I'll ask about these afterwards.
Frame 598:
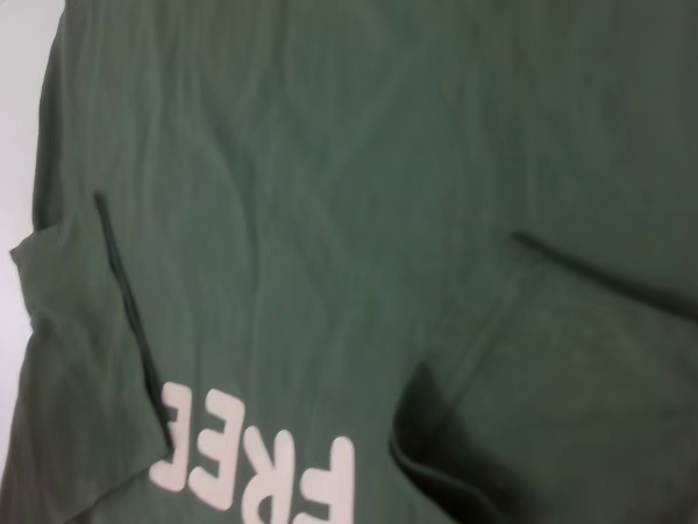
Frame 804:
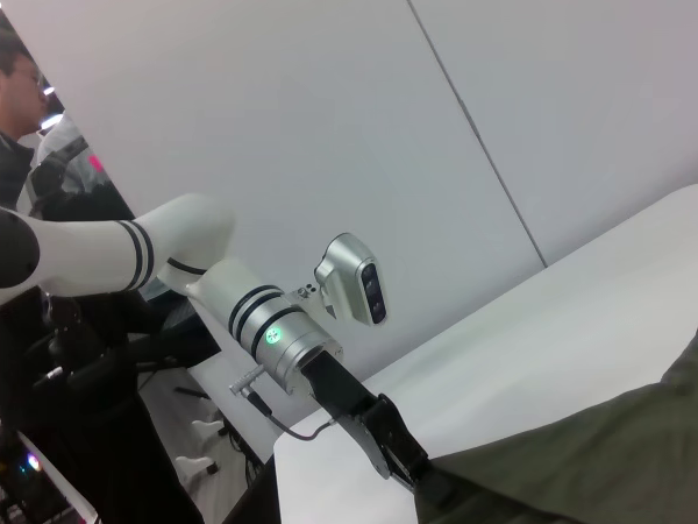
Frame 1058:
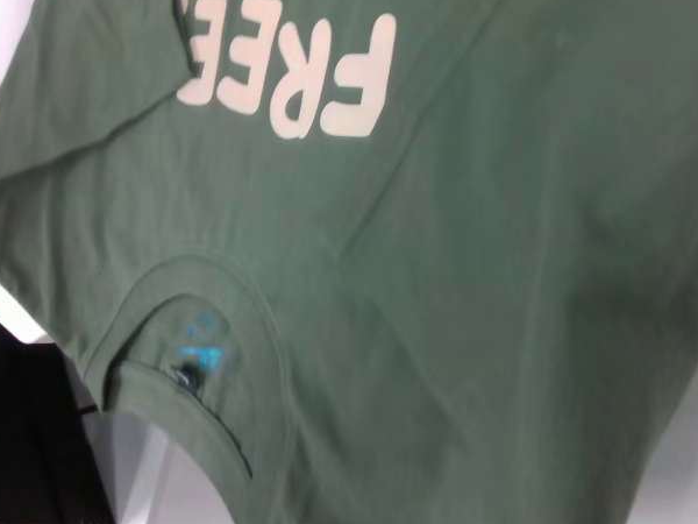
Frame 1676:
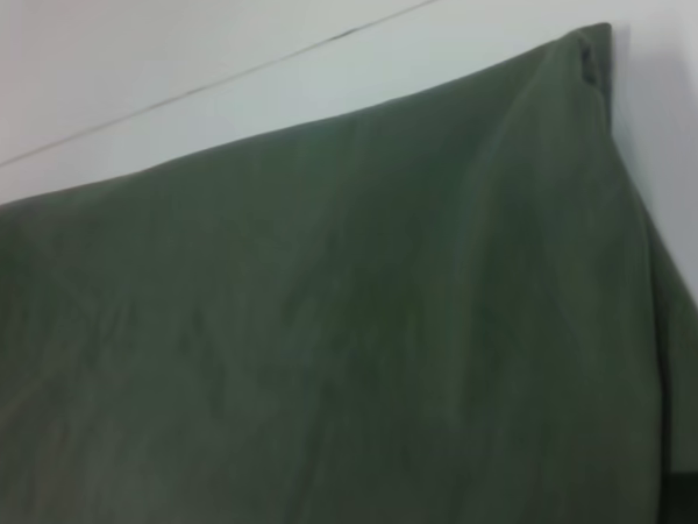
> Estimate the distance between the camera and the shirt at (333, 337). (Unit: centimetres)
It's roughly 29.0cm from the lens.
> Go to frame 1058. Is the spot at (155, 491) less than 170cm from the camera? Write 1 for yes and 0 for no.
1
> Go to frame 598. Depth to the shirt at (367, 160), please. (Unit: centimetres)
Close to 29.6cm.
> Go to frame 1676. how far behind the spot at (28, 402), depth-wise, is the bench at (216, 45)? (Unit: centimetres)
I'd say 6.3cm.
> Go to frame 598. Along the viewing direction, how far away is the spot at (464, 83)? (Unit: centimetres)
The depth is 26.4cm.
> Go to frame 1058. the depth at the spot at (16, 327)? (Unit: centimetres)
It's about 52.2cm away.
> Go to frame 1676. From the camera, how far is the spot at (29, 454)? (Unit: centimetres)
Maybe 36.1cm.
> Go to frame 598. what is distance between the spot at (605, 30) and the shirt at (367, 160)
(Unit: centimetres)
Looks like 10.6cm.
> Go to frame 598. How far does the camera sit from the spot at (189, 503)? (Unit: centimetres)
35.8cm or so.
